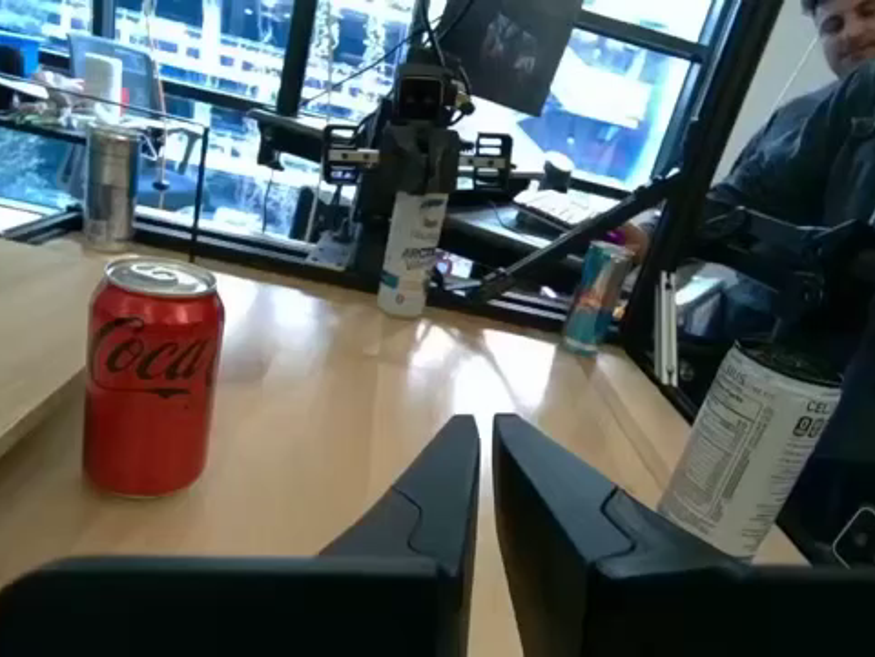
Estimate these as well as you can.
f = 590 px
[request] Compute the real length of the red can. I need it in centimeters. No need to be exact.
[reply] It comes to about 13 centimetres.
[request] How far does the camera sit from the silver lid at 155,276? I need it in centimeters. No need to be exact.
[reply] Depth: 30 centimetres.
